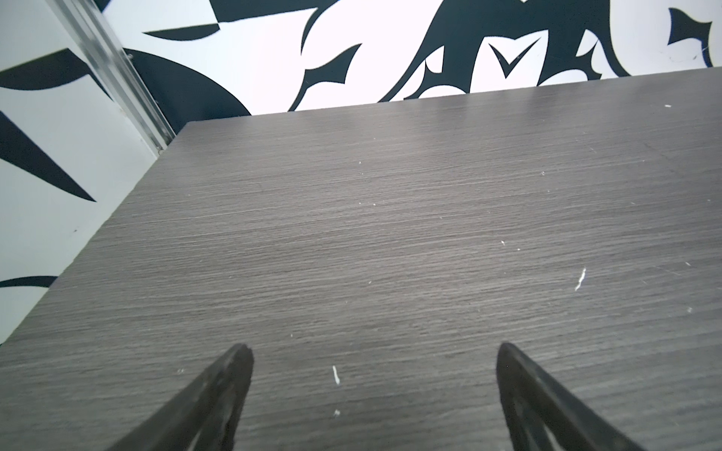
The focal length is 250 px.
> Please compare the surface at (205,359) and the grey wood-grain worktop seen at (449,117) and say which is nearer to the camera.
the surface at (205,359)
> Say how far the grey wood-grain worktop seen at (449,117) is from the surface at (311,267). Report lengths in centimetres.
about 29.7 cm
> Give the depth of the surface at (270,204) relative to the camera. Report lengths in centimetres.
about 27.2 cm
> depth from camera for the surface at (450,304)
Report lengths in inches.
about 7.2 in
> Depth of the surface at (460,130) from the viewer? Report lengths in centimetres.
about 35.0 cm
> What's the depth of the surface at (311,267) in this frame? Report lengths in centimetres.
about 21.2 cm
